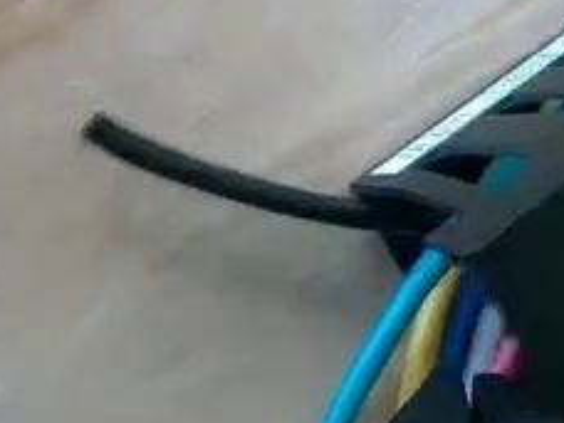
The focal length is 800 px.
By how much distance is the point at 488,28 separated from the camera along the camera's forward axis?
135mm

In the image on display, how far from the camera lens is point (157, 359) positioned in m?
0.124

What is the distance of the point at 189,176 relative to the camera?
11.9 centimetres

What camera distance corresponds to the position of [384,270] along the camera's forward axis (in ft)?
0.438

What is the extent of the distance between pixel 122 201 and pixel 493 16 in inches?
2.69

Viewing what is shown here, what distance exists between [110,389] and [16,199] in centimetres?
3.1

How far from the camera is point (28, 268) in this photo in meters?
0.118

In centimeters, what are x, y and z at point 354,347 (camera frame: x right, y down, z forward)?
(1.2, 2.3, 13.3)

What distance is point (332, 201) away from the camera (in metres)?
0.124

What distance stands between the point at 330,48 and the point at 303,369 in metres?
0.052

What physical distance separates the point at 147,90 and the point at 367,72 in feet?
0.113

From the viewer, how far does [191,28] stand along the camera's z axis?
0.122m

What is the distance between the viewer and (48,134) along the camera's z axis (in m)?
0.117

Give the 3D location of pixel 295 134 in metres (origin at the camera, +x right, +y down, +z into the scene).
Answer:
(0.003, -0.012, 0.127)

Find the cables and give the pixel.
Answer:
[377, 364]
